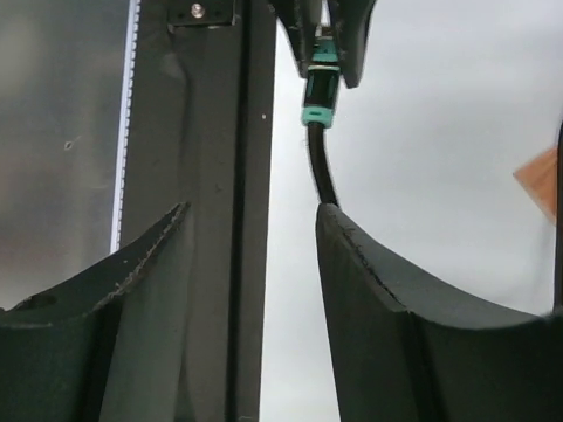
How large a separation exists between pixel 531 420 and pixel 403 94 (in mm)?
432

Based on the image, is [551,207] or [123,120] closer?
[551,207]

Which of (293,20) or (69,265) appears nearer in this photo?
(293,20)

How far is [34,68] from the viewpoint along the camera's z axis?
506 mm

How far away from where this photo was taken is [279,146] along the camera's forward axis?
45.4cm

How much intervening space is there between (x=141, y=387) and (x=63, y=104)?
48.5cm

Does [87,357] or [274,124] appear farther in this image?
[274,124]

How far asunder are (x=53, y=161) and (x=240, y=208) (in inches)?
8.64

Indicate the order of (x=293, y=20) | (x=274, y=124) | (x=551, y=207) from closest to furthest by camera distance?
(x=293, y=20) < (x=551, y=207) < (x=274, y=124)

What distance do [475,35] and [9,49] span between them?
0.513 m

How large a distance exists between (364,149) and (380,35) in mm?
117

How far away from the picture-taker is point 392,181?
0.432m

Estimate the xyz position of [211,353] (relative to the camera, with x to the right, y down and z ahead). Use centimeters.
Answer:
(-6.7, 13.5, 43.5)

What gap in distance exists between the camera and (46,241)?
47.5 cm

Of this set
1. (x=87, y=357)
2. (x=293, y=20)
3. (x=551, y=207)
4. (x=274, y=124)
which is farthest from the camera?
(x=274, y=124)

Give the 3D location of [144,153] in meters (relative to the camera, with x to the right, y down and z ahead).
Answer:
(-0.144, -0.060, 0.471)

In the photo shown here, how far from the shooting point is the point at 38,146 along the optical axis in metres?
0.492

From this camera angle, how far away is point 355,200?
43.6 centimetres

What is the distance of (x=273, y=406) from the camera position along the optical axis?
1.386ft

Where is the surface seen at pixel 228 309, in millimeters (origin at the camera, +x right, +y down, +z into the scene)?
(-51, 93, 438)

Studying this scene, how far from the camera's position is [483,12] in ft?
1.442

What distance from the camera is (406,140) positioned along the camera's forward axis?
435 mm

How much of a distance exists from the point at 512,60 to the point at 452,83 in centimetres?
5.7
